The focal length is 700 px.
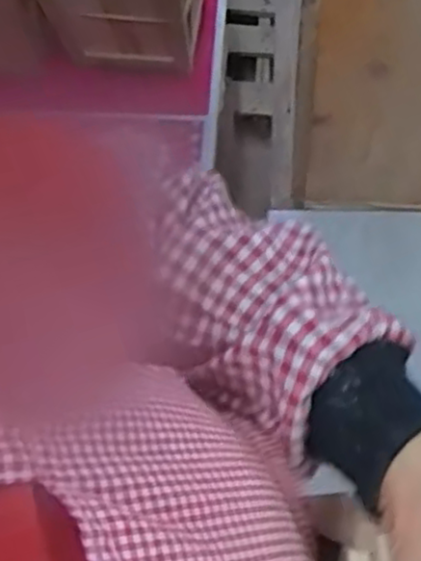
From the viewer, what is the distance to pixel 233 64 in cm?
164.3

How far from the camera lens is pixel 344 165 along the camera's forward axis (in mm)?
729

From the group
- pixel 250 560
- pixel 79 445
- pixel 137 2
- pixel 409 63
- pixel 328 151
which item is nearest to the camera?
pixel 79 445

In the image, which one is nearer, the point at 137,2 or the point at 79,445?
the point at 79,445

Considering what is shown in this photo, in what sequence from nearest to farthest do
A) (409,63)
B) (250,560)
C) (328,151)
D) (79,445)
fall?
(79,445) → (250,560) → (409,63) → (328,151)

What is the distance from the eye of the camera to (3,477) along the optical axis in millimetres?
215

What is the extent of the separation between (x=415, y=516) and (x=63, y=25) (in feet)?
3.47

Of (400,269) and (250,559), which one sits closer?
(250,559)

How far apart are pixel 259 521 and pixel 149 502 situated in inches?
2.01

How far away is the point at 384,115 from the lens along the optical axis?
25.11 inches

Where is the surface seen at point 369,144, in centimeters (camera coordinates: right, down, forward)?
(16.0, -13.7, 68.4)

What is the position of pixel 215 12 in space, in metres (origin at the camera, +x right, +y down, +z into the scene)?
(0.007, -0.501, 1.265)

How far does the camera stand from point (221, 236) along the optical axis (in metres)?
0.34

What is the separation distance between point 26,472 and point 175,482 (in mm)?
55

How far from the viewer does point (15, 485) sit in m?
0.22

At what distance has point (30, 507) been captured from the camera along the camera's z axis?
21.5 centimetres

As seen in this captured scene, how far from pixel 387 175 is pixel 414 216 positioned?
89 millimetres

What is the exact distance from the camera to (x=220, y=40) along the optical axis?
4.230ft

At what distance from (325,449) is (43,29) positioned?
1030mm

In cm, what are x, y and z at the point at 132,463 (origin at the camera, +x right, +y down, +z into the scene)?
(-2.4, 5.8, 24.6)

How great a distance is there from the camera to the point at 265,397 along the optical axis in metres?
0.33

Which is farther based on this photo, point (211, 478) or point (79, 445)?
point (211, 478)

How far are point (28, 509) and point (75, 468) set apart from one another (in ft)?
0.07
